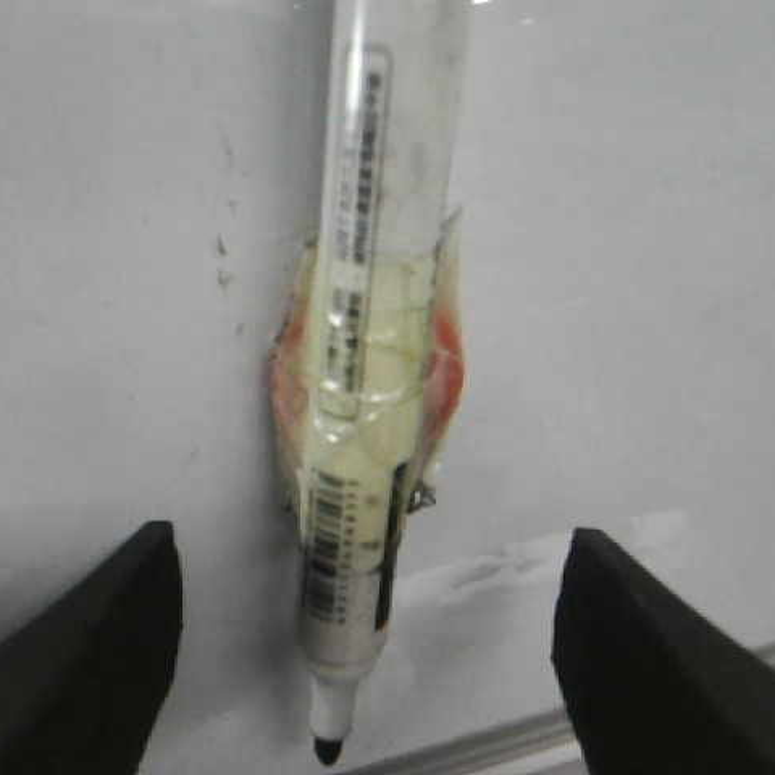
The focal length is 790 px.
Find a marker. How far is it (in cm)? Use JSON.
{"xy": [365, 383], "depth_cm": 10.2}
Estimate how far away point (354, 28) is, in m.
0.090
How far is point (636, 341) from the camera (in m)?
0.134
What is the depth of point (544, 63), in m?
0.114
